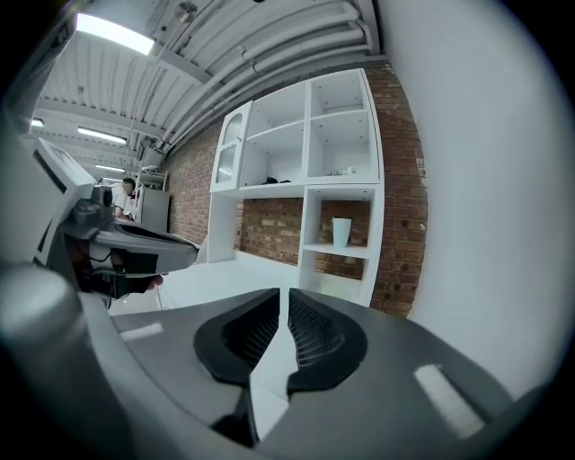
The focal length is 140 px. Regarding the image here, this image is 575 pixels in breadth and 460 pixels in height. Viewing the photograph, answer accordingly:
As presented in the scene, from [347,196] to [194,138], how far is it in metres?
2.71

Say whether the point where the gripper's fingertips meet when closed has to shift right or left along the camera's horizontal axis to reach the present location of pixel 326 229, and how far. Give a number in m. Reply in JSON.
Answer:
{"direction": "right", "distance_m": 0.259}

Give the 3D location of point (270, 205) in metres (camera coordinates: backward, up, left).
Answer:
(-1.029, 0.164, 0.115)

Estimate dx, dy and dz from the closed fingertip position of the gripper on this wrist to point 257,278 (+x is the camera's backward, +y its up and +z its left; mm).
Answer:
(-675, -257, 164)

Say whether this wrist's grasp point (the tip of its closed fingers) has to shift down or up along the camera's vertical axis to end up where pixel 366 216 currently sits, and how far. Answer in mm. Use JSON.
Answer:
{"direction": "up", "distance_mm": 113}

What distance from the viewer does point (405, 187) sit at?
0.60m

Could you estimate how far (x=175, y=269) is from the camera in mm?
117

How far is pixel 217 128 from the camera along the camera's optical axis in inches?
59.80

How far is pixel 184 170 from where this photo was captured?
1.98m

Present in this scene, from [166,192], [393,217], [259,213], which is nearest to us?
[393,217]

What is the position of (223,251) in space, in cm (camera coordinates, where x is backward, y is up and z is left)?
(-102.4, -19.6, 50.1)

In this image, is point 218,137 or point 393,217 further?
point 218,137

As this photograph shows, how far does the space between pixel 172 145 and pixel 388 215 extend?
12.285 feet

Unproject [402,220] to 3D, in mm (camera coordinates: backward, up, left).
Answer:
(-615, 34, -645)

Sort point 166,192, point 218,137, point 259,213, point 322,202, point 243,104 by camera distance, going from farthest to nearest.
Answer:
1. point 166,192
2. point 218,137
3. point 243,104
4. point 259,213
5. point 322,202

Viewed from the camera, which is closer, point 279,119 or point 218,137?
point 279,119

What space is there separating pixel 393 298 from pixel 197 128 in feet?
10.85

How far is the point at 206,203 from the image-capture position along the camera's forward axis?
1509 mm

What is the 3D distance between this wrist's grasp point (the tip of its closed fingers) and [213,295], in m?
0.58

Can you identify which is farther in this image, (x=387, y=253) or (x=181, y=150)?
(x=181, y=150)

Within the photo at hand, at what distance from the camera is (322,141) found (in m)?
0.69

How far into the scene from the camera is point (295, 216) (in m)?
0.93

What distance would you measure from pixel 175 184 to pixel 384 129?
10.400 ft

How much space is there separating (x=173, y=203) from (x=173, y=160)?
1.19 metres

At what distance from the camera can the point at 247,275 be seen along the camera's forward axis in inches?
31.85

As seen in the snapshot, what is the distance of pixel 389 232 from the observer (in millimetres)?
652

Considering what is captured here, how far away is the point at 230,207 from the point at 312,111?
0.87m
